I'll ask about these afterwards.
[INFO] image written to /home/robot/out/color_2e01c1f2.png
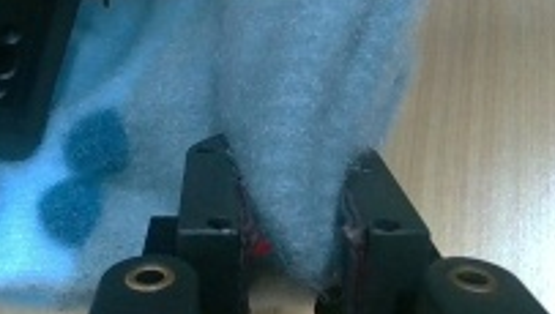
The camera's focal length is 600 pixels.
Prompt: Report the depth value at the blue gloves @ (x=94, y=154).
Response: 9.9 cm.

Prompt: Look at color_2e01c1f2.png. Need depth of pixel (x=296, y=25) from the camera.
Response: 9.2 cm.

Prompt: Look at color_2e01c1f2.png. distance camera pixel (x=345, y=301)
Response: 8.3 cm.

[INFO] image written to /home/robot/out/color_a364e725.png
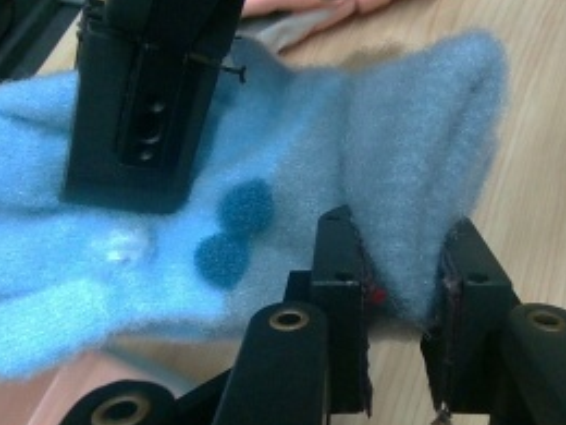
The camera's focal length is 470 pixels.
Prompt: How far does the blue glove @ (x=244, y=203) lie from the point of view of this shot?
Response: 10.2 cm.

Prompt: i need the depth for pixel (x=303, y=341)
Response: 6.4 cm.

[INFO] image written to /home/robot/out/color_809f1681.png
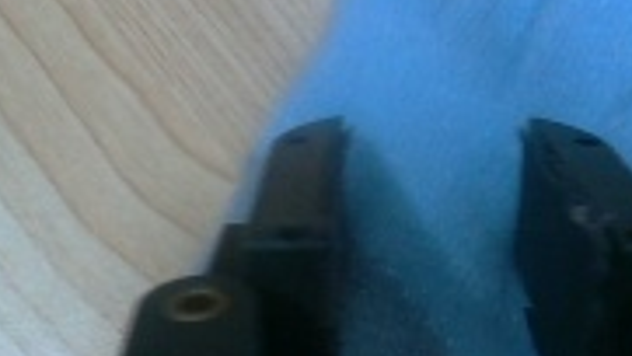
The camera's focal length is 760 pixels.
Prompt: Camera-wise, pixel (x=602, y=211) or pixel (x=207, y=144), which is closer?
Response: Pixel (x=602, y=211).

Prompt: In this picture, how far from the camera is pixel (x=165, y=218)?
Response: 11.8 cm.

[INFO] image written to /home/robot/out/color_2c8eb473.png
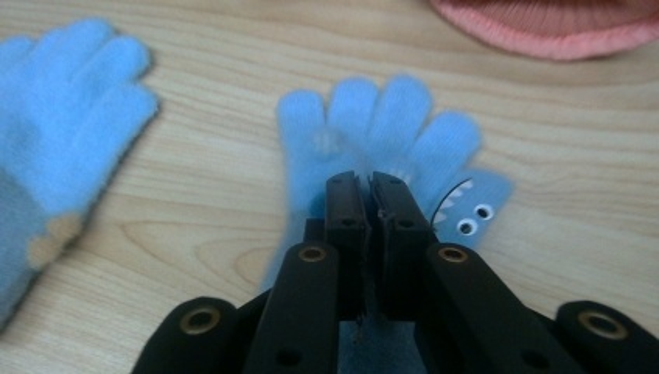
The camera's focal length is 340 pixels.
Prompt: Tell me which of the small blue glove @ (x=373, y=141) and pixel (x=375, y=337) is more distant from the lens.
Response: The small blue glove @ (x=373, y=141).

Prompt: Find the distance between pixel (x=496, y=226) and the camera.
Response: 11.4 cm.

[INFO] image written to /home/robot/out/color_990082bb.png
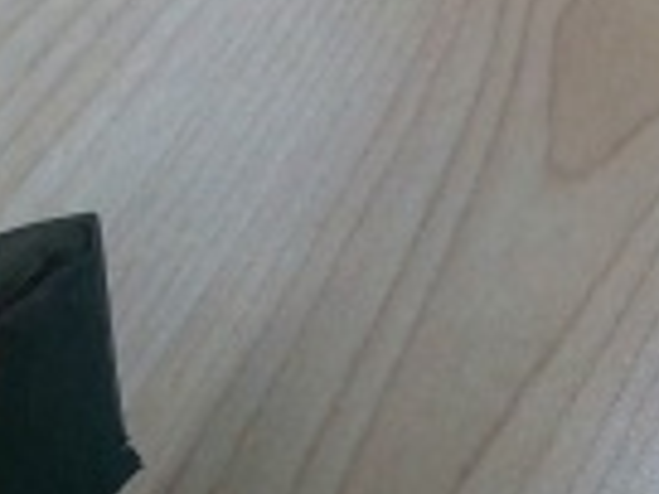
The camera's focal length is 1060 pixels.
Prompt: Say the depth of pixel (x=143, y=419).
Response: 11.3 cm.

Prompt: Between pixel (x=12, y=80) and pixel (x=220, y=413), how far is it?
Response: 5.0 cm.

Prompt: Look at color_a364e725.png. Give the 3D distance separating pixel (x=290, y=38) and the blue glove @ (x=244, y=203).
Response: 26.2 cm.

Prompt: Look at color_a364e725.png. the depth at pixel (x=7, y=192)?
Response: 11.8 cm.

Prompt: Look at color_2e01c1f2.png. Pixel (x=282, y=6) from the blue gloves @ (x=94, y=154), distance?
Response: 4.0 cm.

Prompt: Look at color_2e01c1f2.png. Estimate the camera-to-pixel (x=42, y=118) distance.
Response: 9.1 cm.

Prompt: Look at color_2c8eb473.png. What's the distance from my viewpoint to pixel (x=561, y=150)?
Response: 12.9 cm.

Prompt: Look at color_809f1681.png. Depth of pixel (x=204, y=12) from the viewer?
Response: 13.1 cm.

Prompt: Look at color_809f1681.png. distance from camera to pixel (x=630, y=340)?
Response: 6.9 cm.

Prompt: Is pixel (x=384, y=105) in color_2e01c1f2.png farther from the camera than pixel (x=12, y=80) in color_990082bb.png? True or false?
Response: False.

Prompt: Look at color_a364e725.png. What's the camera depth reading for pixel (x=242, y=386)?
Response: 5.6 cm.

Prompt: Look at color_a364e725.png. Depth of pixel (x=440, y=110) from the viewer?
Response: 8.4 cm.

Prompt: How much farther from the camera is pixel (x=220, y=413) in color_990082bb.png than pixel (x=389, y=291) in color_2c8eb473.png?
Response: 3.6 cm.

